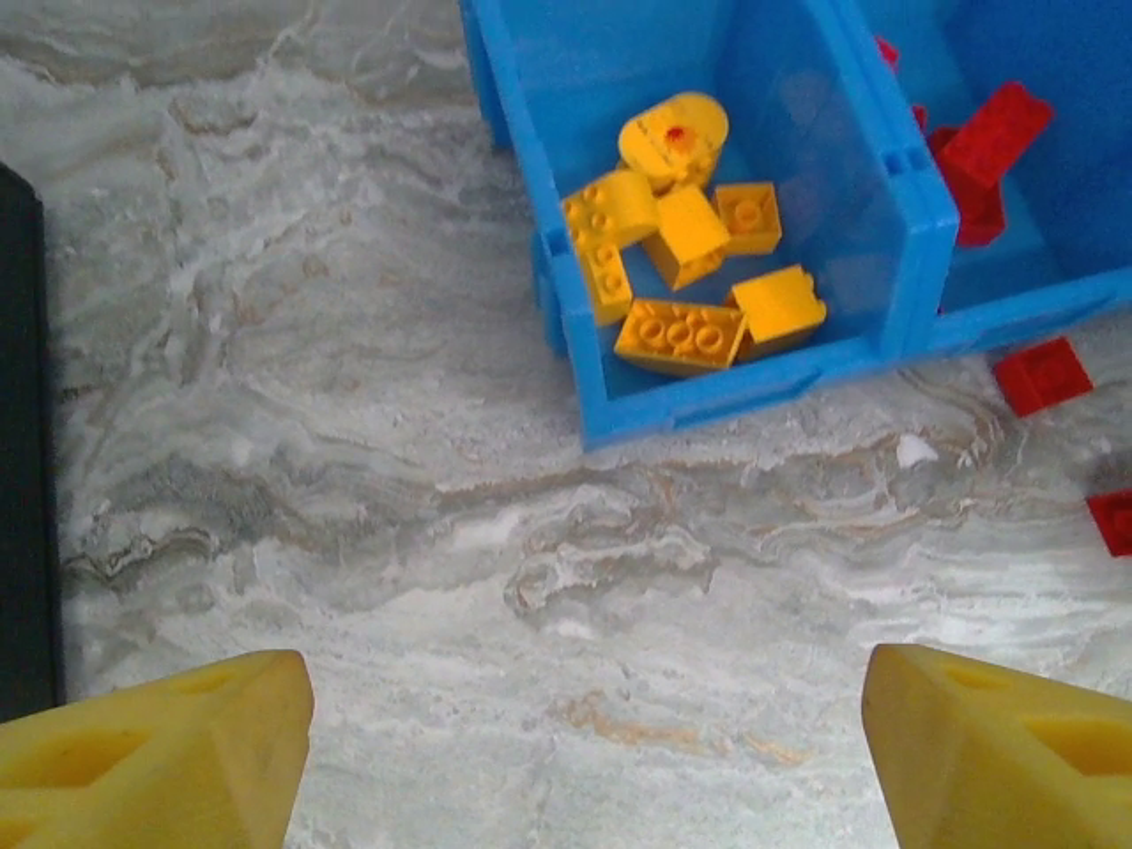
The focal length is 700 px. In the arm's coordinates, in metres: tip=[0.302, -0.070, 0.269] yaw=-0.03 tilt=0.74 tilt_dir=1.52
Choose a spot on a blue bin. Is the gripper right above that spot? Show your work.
Blue bin: pixel (741, 391)
Spot straight below the gripper: (576, 650)
Offset right in the picture ≈ 0.075 m
Offset up in the picture ≈ 0.112 m
Picture right, in the arm's axes = (cos(yaw), sin(yaw)) = (cos(-0.03), sin(-0.03)) = (1.000, -0.030)
Picture up, in the arm's axes = (-sin(yaw), cos(yaw)) = (0.030, 1.000)
Move = offset right × picture right + offset up × picture up = 0.075 × (1.000, -0.030) + 0.112 × (0.030, 1.000) = (0.078, 0.110) m
New position = tip + move = (0.302, -0.070) + (0.078, 0.110) = (0.380, 0.040) m
Distance to move = √(0.078² + 0.110²) = 0.135 m
Lined up (within 0.02 m)? 0.135 ≥ 0.02, so no
